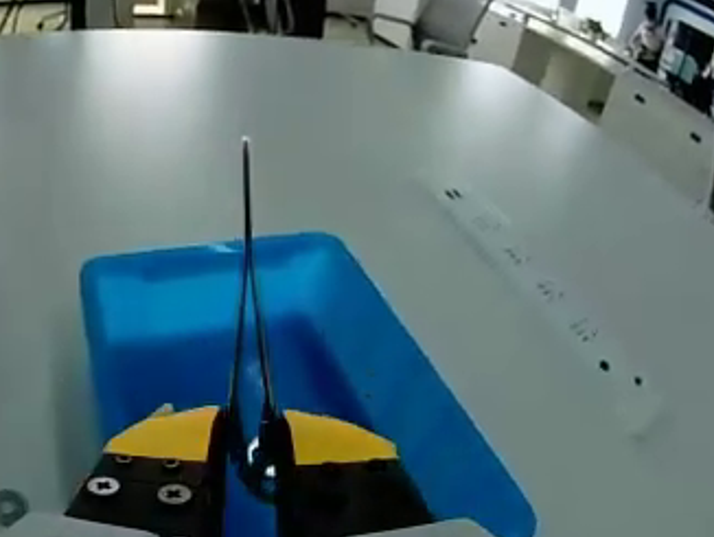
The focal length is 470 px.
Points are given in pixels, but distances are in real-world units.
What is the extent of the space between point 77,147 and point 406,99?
422 mm

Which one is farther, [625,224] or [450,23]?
[450,23]

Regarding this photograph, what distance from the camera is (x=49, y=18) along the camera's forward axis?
2.627m

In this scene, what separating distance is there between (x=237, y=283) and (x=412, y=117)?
1.297 ft

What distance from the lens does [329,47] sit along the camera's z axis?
2.350ft

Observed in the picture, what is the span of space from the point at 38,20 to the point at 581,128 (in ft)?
12.375

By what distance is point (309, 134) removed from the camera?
42.7 cm

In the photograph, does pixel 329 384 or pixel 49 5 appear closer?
pixel 329 384

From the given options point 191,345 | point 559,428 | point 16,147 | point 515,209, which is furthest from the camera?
point 515,209

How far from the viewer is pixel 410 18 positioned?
3624mm

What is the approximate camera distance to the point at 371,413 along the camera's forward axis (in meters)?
0.205

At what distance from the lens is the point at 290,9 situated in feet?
6.951

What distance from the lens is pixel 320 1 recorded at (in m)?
2.243

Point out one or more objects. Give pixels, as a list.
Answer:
- thin metal tweezers (248, 242)

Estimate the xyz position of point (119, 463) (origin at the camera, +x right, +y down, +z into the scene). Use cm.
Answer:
(-4.2, 3.9, 7.4)

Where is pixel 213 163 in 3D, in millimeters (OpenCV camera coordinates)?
(-112, -82, 343)

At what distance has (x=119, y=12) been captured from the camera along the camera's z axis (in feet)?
6.254

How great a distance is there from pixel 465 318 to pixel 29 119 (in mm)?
390
